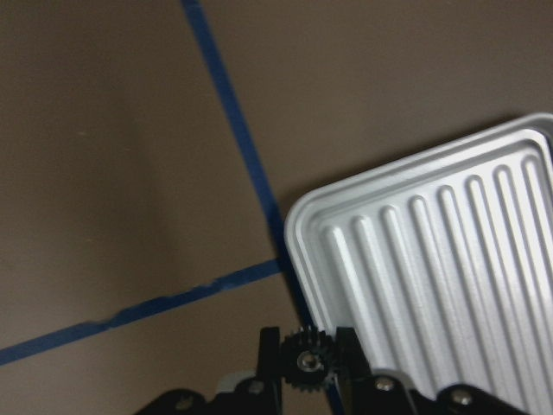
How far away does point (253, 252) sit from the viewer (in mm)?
258

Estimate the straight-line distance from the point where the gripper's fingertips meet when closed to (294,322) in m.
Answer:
0.108

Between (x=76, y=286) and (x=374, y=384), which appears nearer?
(x=374, y=384)

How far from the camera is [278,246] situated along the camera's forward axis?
0.849 ft

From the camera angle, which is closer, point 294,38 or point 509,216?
point 294,38

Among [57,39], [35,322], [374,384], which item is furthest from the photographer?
[35,322]

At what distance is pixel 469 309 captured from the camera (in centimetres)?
27.3

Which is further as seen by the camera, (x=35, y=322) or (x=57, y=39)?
(x=35, y=322)

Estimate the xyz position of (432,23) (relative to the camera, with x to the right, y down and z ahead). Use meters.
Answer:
(0.095, -0.114, 0.248)

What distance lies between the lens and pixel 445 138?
0.848 ft

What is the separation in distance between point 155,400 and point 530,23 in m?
0.294

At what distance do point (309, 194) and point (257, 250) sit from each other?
0.163ft

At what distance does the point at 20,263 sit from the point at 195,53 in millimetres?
168

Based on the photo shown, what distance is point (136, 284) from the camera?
25.5 centimetres

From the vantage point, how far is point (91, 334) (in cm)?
25.6

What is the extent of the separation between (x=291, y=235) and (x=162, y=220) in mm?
81

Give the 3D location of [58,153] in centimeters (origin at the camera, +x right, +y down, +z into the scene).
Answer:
(-13.2, -3.2, 24.1)

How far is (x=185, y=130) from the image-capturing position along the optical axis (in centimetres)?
24.5

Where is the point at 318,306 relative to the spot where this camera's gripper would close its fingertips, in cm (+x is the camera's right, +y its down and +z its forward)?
(1.4, 0.6, 9.9)

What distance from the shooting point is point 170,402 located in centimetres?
10.5

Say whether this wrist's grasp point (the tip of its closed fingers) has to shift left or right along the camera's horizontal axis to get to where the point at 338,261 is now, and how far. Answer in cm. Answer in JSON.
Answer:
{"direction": "right", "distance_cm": 2.7}

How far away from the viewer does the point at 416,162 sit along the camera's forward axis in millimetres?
256

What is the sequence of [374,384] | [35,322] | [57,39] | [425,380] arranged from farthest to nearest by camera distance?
[425,380] > [35,322] > [57,39] > [374,384]

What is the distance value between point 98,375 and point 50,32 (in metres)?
0.213

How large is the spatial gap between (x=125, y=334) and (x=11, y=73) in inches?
6.76

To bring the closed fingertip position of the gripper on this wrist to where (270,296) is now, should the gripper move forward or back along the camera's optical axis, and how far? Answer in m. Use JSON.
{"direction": "forward", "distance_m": 0.102}

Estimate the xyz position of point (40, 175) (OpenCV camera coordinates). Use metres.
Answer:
(-0.143, -0.019, 0.241)
